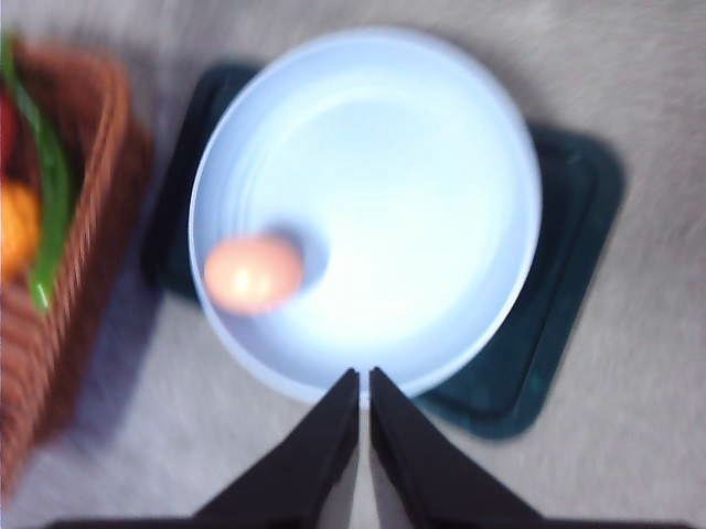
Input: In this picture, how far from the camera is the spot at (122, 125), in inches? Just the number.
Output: 11.1
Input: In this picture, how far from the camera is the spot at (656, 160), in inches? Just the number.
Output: 9.4
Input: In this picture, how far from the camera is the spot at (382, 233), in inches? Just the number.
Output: 10.8
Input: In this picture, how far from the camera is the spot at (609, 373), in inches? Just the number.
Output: 9.5
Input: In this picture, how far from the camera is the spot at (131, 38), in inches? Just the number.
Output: 14.2
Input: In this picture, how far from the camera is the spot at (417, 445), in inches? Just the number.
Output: 3.3
